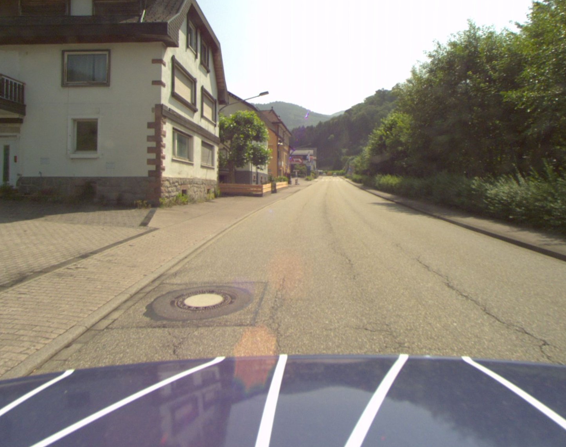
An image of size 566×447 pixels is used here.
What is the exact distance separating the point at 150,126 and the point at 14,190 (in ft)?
19.2

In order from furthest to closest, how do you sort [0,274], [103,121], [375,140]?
[375,140]
[103,121]
[0,274]

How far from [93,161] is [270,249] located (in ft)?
30.6

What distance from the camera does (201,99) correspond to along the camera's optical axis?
725 inches

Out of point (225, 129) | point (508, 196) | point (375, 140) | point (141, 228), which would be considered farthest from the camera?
point (375, 140)

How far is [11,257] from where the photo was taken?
21.6 feet

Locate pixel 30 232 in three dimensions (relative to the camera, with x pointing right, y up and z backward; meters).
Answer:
(-6.05, -0.19, -8.65)

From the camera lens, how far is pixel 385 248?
8506 mm

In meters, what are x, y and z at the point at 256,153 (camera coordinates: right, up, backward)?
(-2.00, 5.37, -26.65)

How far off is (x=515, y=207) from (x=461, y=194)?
351 centimetres

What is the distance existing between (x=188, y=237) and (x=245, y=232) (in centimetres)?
184

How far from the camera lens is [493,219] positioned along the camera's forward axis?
12.1 meters

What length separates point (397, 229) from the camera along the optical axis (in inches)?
459

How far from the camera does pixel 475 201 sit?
1312cm

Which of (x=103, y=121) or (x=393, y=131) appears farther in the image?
(x=393, y=131)

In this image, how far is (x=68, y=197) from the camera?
44.7 ft

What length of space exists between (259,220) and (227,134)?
1616 cm

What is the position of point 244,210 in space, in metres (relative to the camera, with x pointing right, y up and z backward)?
(-1.78, 0.63, -16.53)

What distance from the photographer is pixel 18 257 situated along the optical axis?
6.68m

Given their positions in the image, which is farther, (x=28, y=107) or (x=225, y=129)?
(x=225, y=129)

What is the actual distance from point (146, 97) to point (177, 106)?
76.9 inches

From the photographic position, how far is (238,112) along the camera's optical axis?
105ft

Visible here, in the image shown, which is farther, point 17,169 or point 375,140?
point 375,140
